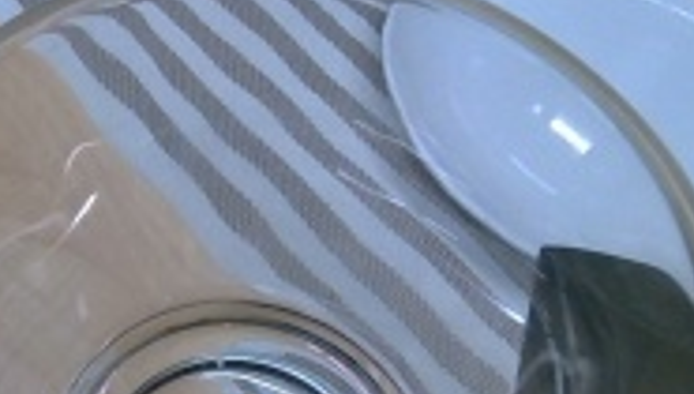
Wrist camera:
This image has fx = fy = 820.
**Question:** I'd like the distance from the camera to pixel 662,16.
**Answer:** The depth of pixel 662,16 is 399 mm.

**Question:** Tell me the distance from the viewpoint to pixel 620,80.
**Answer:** The distance from the camera to pixel 620,80 comes out to 377 mm.

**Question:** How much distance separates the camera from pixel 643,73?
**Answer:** The camera sees pixel 643,73 at a depth of 380 mm.

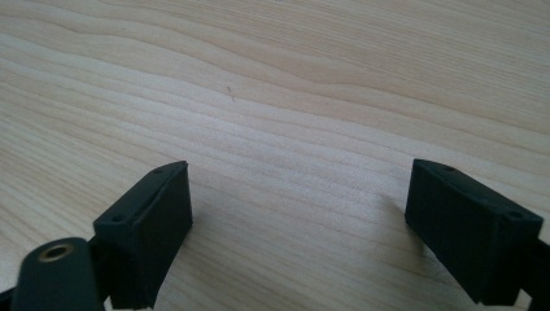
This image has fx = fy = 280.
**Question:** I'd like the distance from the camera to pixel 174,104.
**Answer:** The depth of pixel 174,104 is 128 mm.

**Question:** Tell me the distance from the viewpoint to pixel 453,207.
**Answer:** The distance from the camera to pixel 453,207 comes out to 71 mm.

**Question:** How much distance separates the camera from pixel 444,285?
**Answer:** The camera sees pixel 444,285 at a depth of 92 mm.

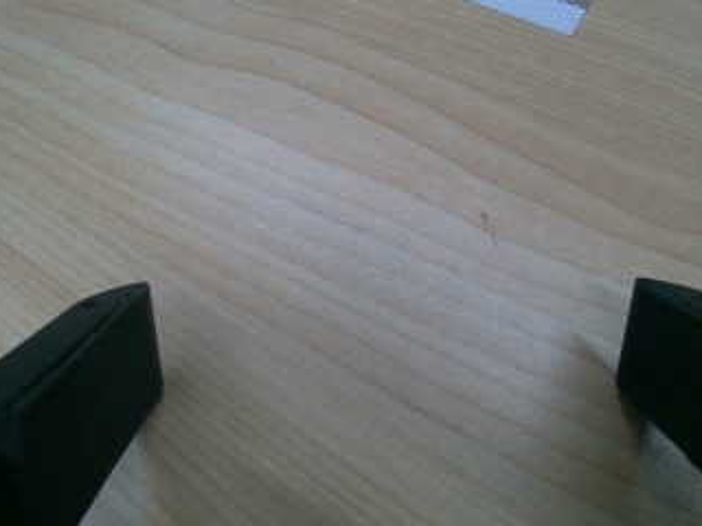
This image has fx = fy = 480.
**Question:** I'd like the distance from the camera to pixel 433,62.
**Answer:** The depth of pixel 433,62 is 139 mm.

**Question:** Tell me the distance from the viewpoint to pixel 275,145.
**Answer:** The distance from the camera to pixel 275,145 comes out to 124 mm.

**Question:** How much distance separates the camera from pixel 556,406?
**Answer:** The camera sees pixel 556,406 at a depth of 95 mm.

